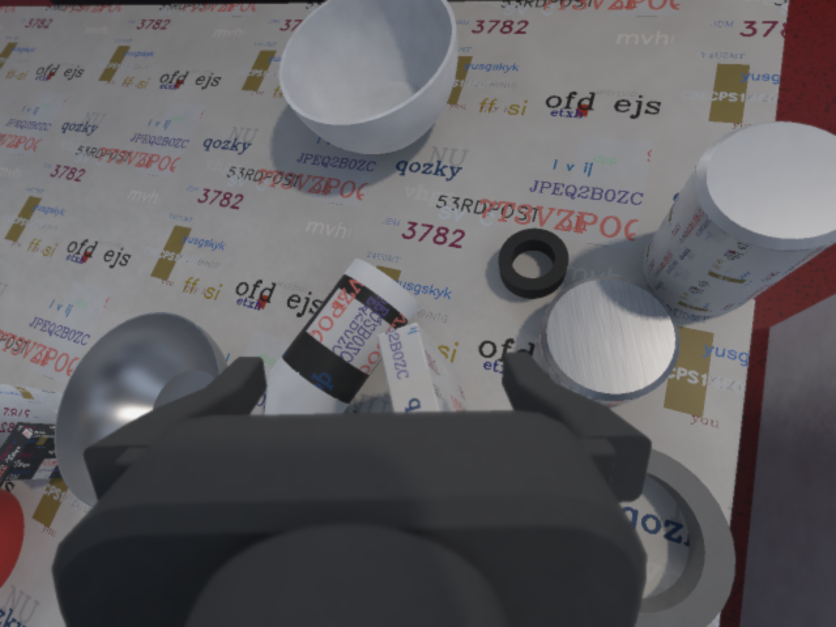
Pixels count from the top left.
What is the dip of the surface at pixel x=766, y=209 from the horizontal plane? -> 0 degrees
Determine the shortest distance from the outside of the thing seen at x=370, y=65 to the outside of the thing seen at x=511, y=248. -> 11.8 centimetres
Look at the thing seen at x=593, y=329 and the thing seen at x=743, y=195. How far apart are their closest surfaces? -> 1.2 centimetres
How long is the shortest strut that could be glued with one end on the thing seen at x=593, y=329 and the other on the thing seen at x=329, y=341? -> 9.0 centimetres
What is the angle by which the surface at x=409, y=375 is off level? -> 0 degrees
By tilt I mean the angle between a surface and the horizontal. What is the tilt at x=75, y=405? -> 74 degrees
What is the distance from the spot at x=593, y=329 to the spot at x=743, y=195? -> 10.8 centimetres
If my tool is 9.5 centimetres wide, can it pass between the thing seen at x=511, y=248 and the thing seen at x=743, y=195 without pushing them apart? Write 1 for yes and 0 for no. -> 0
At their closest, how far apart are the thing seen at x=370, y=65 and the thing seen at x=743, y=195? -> 18.8 centimetres
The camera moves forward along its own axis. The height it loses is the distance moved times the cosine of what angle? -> 23 degrees
